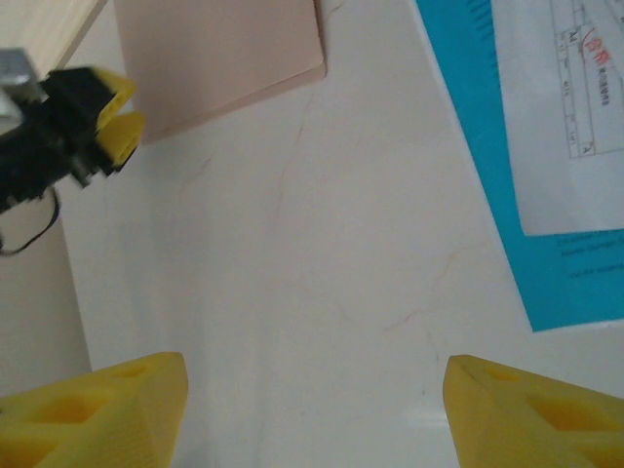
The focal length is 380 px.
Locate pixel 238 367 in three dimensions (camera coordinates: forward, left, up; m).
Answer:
(0.419, 0.079, -0.146)

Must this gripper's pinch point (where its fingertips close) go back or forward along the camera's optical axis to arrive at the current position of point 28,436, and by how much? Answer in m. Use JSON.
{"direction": "back", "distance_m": 0.036}

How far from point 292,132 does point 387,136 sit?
0.093 m

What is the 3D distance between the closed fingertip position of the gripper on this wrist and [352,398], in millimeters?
258

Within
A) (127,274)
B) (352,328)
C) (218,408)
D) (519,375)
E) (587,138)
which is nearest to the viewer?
(519,375)

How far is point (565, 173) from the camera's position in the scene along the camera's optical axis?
215mm

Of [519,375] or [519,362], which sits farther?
[519,362]

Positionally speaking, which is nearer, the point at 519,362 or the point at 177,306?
the point at 519,362

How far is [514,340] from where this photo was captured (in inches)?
9.48

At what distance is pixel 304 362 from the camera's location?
35.6 cm

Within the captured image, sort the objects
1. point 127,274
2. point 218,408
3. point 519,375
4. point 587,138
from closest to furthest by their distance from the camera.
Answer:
point 519,375 → point 587,138 → point 218,408 → point 127,274

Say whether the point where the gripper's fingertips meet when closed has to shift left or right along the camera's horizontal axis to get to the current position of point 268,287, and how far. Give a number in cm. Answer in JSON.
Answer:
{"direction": "left", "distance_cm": 4.2}

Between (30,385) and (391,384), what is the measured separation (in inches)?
26.92

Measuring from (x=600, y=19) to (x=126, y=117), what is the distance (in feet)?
1.371

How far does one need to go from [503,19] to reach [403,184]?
0.116 metres

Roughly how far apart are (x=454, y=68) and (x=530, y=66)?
0.146ft

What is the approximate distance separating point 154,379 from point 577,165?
0.235m

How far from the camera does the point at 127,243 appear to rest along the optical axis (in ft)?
1.828

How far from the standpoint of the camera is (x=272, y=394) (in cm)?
38.9

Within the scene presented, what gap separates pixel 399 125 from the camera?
275 mm

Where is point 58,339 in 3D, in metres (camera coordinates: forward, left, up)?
(0.711, 0.471, -0.198)

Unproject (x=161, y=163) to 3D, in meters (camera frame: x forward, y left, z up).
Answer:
(0.478, 0.186, 0.089)

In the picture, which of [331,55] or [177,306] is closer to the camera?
[331,55]

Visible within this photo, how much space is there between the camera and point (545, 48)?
0.706 feet

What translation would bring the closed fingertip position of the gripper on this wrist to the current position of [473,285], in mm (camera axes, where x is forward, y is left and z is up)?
(160, -107, 0)

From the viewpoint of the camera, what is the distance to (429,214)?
0.268 metres

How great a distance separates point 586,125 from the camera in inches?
8.16
